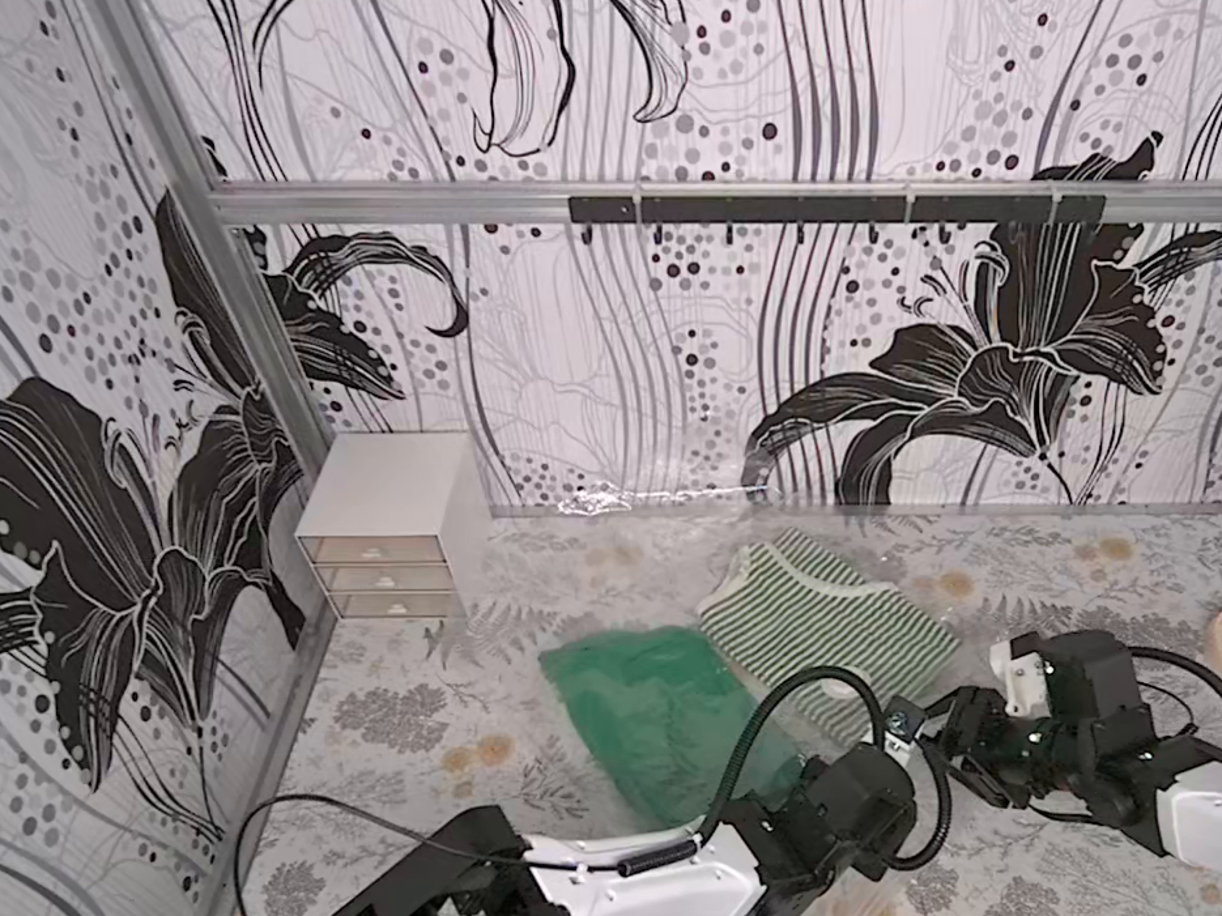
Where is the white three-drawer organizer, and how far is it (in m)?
(392, 524), 1.025 m
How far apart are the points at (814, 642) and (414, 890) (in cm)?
66.3
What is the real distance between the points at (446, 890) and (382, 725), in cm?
56.4
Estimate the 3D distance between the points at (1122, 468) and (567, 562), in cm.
71.8
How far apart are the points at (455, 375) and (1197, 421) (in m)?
0.898
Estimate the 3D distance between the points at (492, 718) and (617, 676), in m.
0.144
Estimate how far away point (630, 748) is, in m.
0.994
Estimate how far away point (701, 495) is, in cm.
125.4
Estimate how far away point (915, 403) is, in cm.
114.4
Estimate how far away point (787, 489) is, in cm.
125.4
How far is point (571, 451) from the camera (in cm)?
119.9
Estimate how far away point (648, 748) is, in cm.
98.1
